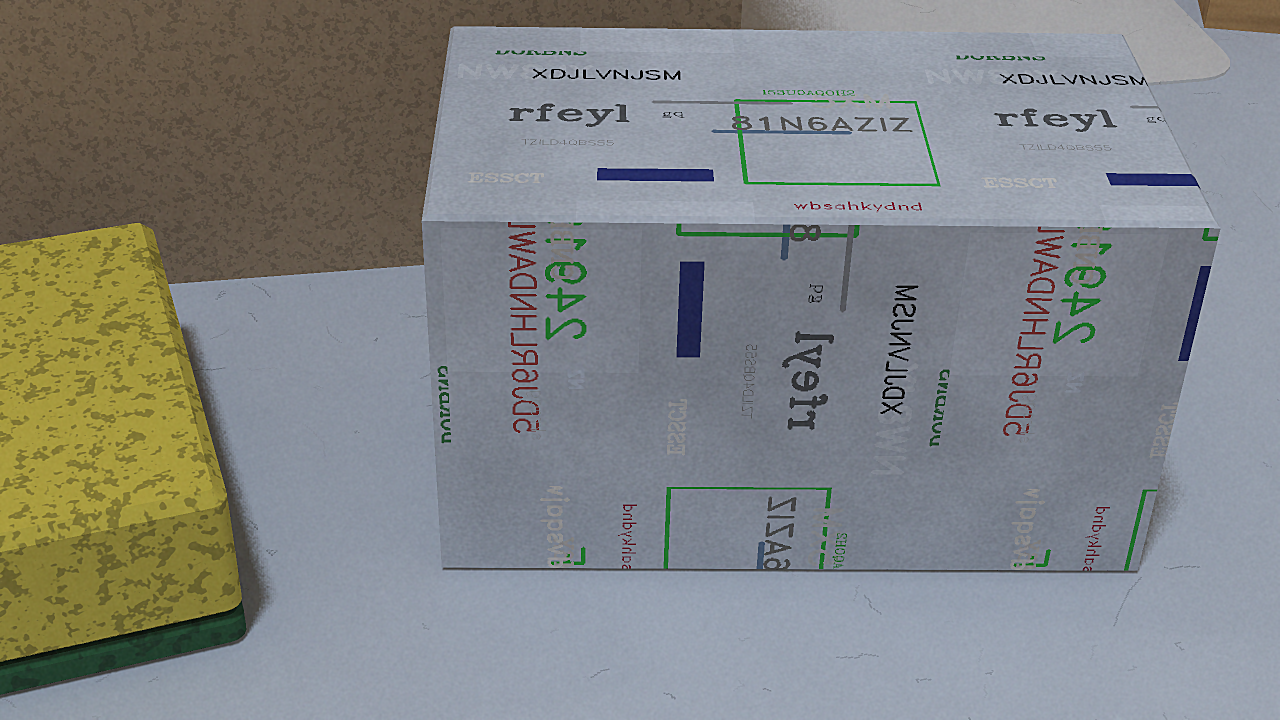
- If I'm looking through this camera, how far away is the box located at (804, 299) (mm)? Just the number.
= 287
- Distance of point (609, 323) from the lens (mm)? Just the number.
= 289
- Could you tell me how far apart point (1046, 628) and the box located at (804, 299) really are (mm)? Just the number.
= 73
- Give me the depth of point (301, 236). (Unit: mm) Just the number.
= 387
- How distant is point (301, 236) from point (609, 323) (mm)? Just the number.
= 120
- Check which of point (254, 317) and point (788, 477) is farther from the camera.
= point (254, 317)
